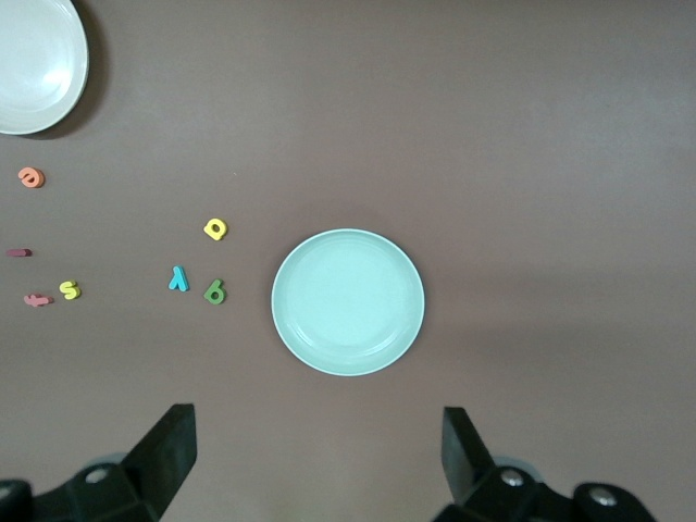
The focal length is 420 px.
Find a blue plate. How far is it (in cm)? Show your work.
Location: (346, 298)
Edges: (272, 302), (423, 302)
Size in pixels = 423 - 272 = 151 px
Physical size ≈ 19.6 cm
Distance = focal length × physical size / size in pixels = 420 × 19.6 / 151 = 54.5 cm
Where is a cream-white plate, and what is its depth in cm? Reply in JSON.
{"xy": [45, 57], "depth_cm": 51.1}
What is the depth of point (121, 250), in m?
0.565
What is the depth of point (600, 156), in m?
0.523
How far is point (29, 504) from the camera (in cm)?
9.7
